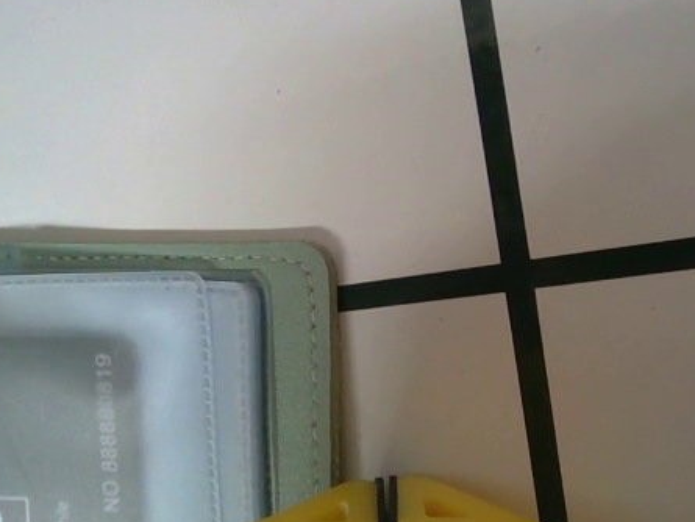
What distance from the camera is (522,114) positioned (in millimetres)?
80

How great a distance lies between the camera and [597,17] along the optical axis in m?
0.08

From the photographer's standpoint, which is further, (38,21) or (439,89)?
(38,21)

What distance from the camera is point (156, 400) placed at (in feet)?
0.31

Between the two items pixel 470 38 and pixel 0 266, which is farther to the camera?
pixel 0 266

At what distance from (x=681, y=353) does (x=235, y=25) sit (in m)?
0.08

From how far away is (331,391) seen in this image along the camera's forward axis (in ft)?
0.30

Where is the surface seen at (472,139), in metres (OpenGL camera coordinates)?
(0.017, 0.016, -0.083)

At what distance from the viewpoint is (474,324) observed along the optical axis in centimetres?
8.6

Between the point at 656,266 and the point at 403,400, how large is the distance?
4.0 cm

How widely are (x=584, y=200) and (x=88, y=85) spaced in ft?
0.27

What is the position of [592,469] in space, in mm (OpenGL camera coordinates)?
(34, -29, -82)

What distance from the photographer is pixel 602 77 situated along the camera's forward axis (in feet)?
0.25

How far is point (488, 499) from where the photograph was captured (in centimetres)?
8.8

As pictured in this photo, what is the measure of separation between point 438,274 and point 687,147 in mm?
35

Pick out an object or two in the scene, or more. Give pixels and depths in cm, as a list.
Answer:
- grey card (47, 452): 10.5 cm

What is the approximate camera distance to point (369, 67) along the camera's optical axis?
0.09 metres

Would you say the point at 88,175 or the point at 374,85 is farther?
the point at 88,175
